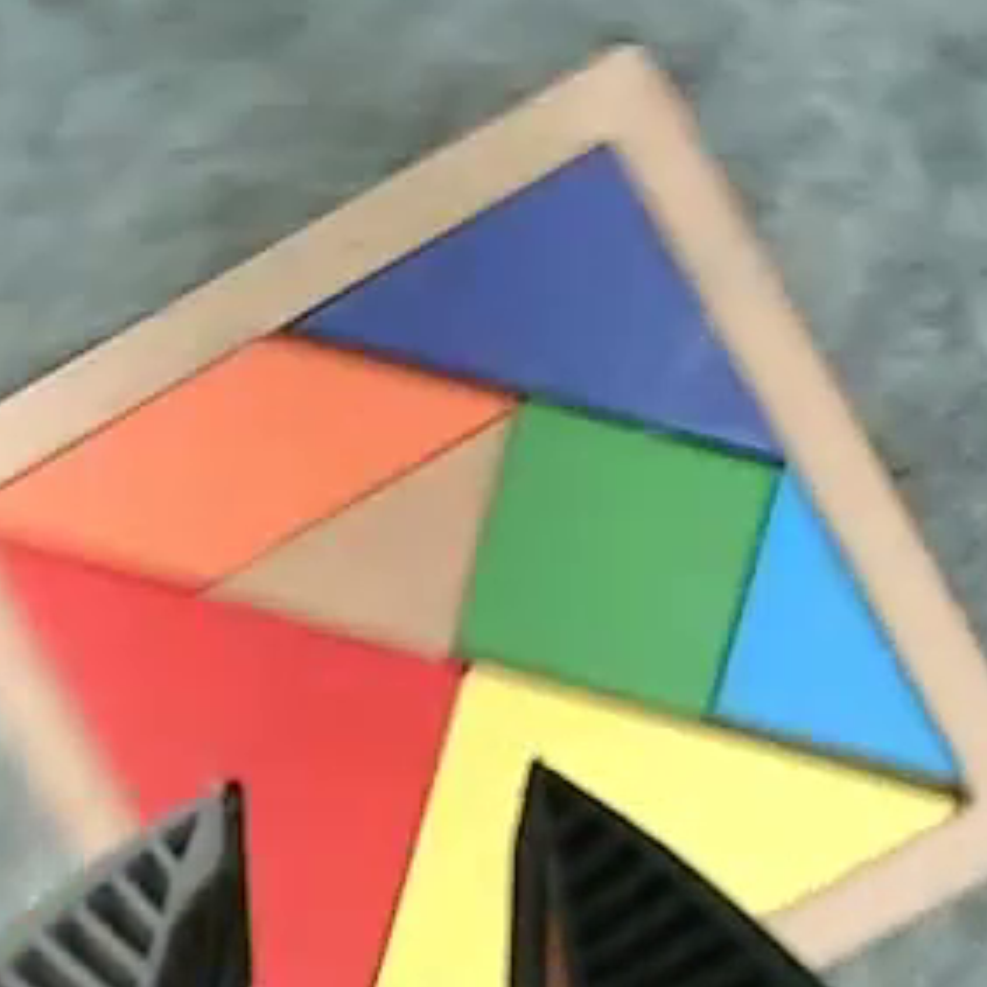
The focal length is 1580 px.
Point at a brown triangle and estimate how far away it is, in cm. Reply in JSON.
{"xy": [383, 565], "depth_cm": 21.4}
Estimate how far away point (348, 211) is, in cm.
21.3
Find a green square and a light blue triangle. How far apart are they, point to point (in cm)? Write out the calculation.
Green square: at (617, 558), depth ≈ 21.3 cm
Light blue triangle: at (827, 666), depth ≈ 21.3 cm
Offset across the image ≈ 3.2 cm
Depth offset = 21.3 - 21.3 = 0.0 cm
Total distance = √(offset across the image² + depth offset²) = √(3.2² + 0.0²) = 3.2 cm
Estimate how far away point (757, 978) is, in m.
0.10
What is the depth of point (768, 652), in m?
0.21
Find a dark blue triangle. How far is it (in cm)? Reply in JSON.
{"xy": [561, 299], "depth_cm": 21.3}
